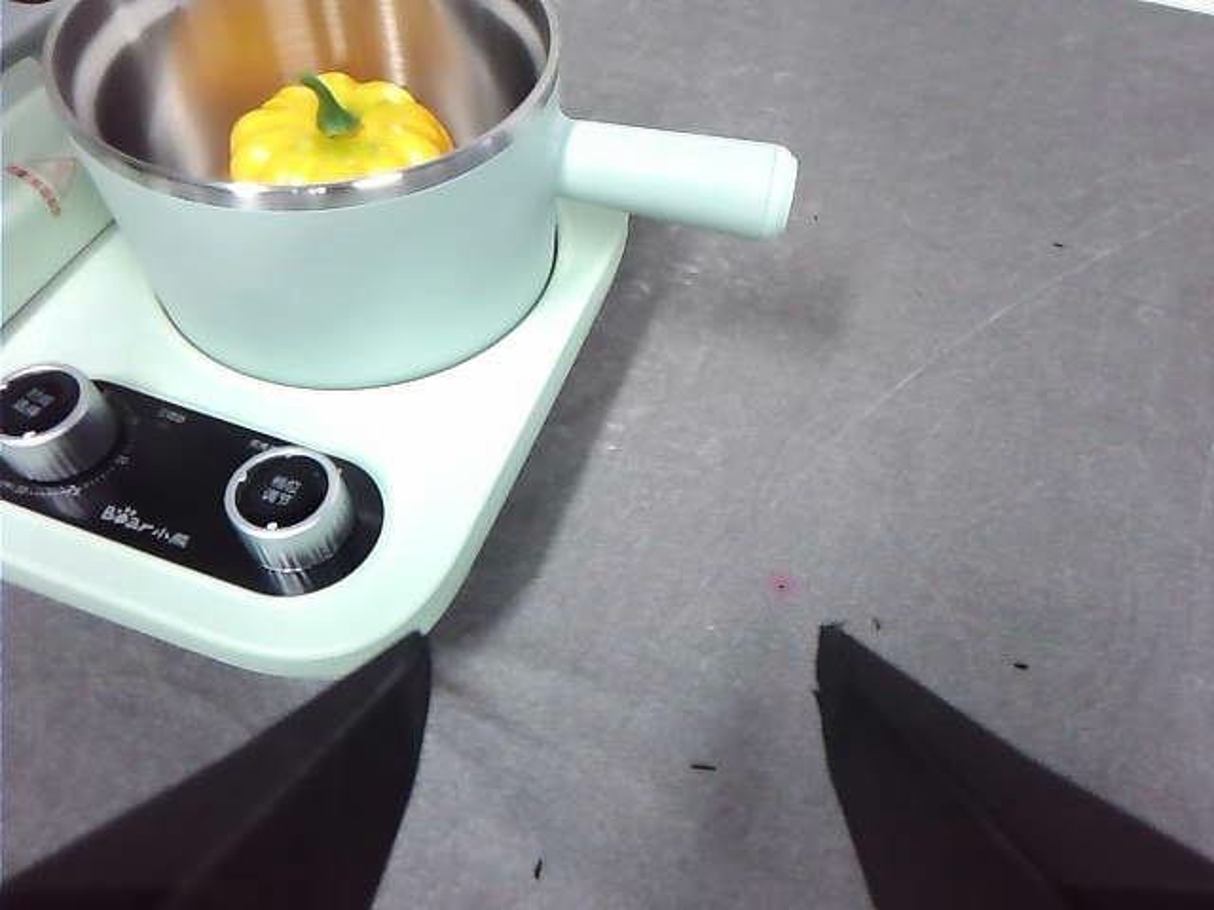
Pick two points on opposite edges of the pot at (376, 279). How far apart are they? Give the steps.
True size ≈ 21.3 cm
Edges: (101, 194), (791, 194)
Size in pixels = 791 - 101 = 690 px
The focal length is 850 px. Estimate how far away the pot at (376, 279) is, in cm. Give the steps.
Depth = focal length × true size / size in pixels = 850 × 21.3 / 690 = 26.2 cm
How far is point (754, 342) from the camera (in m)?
0.407
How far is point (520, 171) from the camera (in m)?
0.270
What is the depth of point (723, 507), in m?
0.353
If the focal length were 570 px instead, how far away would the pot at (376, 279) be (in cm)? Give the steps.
Depth = focal length × true size / size in pixels = 570 × 21.3 / 690 = 17.6 cm
